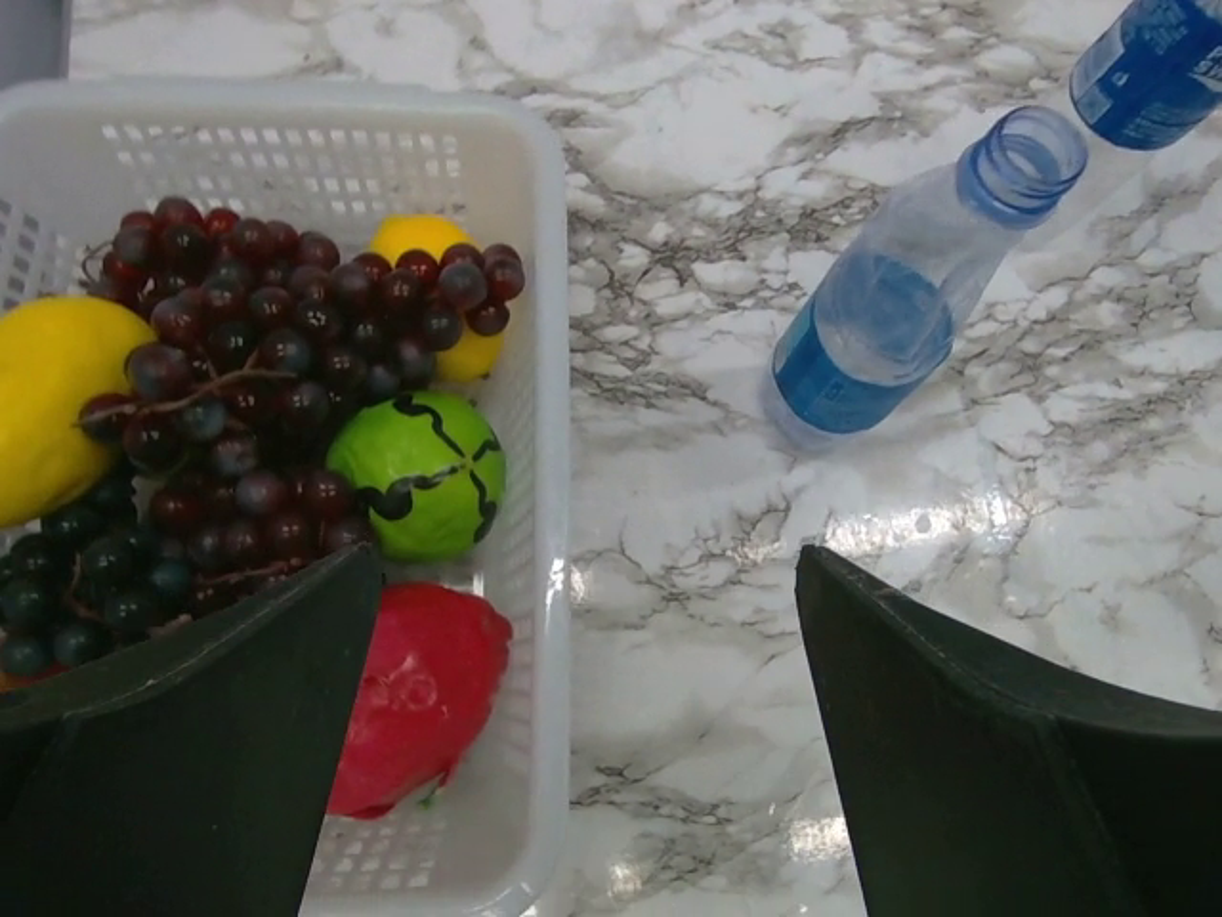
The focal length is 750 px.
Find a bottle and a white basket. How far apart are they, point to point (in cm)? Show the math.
Bottle: at (867, 339), depth ≈ 30.1 cm
White basket: at (329, 157), depth ≈ 36.0 cm
Offset in the image plane ≈ 26.0 cm
Depth offset = 36.0 - 30.1 = 5.9 cm
Total distance = √(offset in the image plane² + depth offset²) = √(26.0² + 5.9²) = 26.7 cm
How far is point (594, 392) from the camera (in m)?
0.422
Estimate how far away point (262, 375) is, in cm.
29.4
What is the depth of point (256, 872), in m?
0.102
